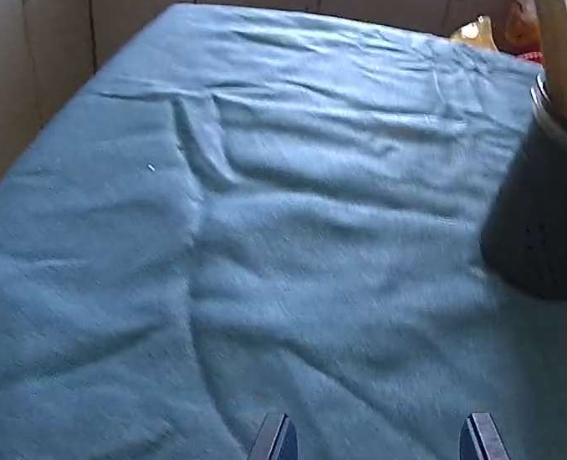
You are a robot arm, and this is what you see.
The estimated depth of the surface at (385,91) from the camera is 41.1 cm.
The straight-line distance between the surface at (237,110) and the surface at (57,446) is 25.8 cm.
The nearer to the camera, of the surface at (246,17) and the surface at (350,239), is the surface at (350,239).
